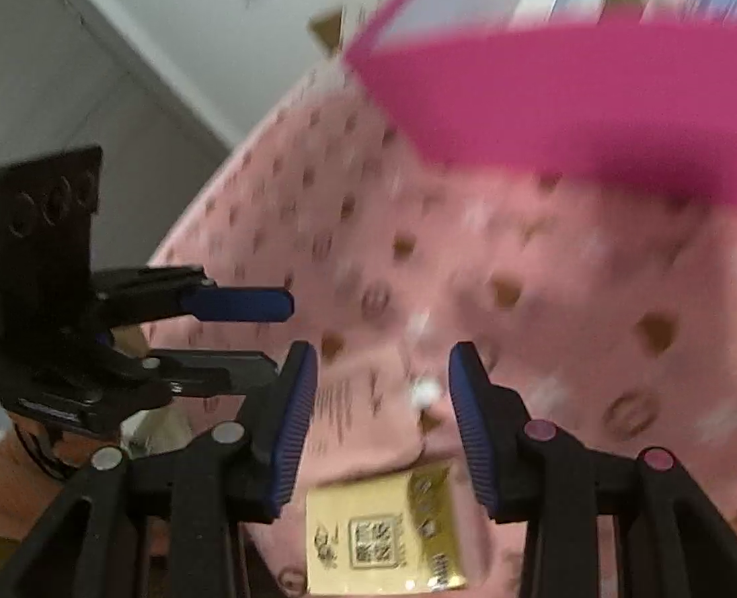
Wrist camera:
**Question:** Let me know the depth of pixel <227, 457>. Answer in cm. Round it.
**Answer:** 7 cm.

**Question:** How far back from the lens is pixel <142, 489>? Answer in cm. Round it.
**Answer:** It's 7 cm away.

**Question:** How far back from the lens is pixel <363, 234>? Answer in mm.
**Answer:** Approximately 289 mm.

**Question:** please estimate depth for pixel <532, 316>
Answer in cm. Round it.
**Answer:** It's roughly 19 cm from the lens.

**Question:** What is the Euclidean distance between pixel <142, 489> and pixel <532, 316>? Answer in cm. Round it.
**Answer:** roughly 17 cm

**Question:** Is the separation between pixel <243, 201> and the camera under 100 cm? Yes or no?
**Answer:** yes

